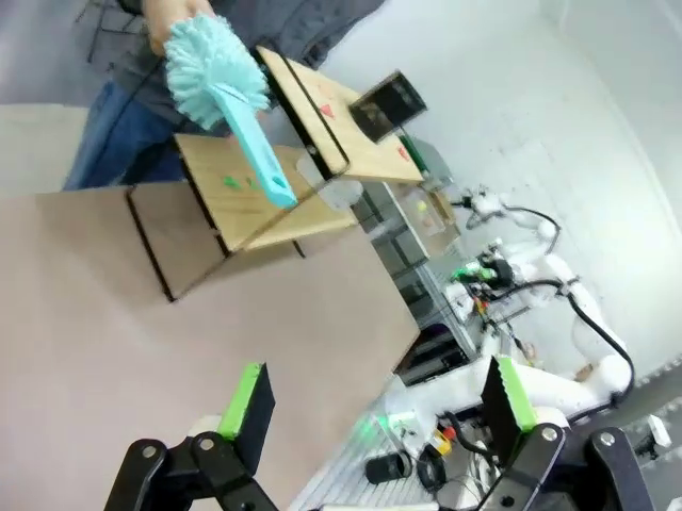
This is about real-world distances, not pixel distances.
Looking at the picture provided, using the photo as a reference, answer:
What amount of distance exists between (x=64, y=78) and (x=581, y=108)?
384.2 cm

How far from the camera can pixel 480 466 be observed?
119.1cm

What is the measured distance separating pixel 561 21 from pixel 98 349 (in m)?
3.764

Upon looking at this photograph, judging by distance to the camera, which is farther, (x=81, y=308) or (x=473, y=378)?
(x=473, y=378)

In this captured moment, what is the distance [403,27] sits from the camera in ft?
8.602

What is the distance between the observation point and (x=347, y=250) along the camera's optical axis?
1.110 meters

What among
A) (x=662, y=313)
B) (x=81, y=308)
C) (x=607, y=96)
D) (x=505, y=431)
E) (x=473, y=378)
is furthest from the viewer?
(x=662, y=313)

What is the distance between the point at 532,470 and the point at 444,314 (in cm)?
210.9

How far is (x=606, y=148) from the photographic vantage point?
9.195 feet

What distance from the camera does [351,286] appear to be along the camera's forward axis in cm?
102.5

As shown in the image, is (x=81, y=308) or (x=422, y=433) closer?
(x=81, y=308)

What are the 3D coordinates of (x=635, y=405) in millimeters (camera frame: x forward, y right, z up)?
(2930, 2991, -1466)

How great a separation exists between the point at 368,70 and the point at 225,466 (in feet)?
11.378

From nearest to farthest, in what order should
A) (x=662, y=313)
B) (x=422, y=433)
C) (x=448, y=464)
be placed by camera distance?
1. (x=422, y=433)
2. (x=448, y=464)
3. (x=662, y=313)

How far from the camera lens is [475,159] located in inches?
132.77

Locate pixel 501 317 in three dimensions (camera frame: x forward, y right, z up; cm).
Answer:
(256.7, 112.9, -40.0)

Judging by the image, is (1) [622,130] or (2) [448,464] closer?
(2) [448,464]

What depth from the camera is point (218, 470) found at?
3.35 inches

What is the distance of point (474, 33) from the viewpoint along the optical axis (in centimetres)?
283.4

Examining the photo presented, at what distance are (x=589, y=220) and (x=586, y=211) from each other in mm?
97

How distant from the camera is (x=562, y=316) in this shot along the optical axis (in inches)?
131.32

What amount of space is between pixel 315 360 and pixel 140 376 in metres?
0.382

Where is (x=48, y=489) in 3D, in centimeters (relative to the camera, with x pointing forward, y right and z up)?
(28.1, -32.5, -25.2)
